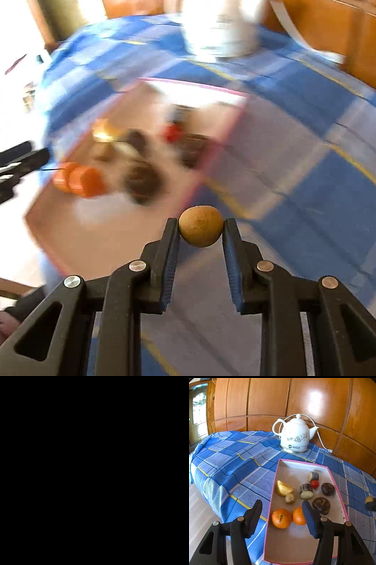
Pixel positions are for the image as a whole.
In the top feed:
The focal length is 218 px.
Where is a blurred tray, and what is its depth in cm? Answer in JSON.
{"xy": [204, 123], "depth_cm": 29.7}
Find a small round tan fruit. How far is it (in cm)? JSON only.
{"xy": [200, 225], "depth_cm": 10.9}
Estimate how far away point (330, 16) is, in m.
0.308
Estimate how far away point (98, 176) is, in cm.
23.6
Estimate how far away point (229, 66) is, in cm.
38.4
